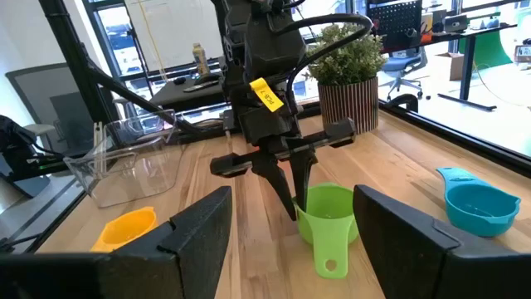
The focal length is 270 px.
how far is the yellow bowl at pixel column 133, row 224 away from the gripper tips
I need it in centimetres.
Roughly 35.2 centimetres.
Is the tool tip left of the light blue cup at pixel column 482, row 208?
Yes.
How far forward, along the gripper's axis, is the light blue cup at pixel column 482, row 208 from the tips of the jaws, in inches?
Something like 6.8 inches.
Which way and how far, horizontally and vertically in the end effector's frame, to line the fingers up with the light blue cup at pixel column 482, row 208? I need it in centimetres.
You'd move 23.7 centimetres right and 11.6 centimetres down.
